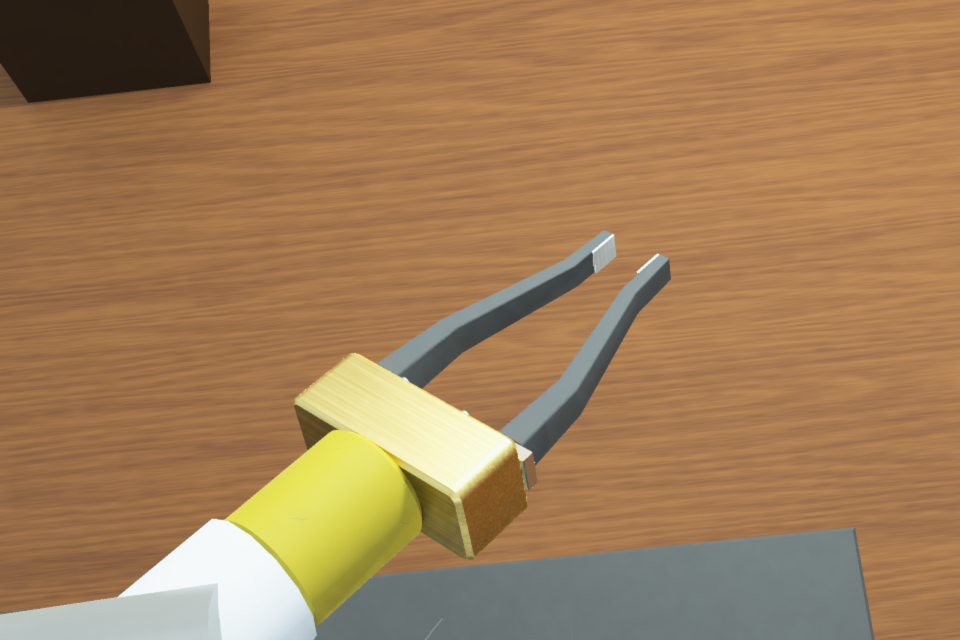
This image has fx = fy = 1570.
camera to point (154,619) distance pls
Approximately 21.2 in.
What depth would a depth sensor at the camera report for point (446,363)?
Approximately 26.8 in.
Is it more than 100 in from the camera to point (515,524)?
No.
